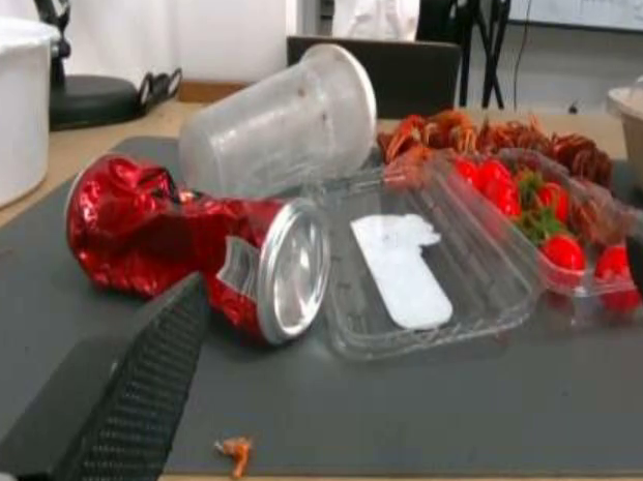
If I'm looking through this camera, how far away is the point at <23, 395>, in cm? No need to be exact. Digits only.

22

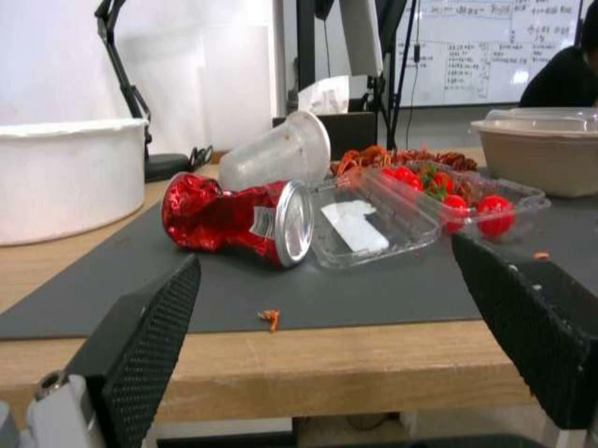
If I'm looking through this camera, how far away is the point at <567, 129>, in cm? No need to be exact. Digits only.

41

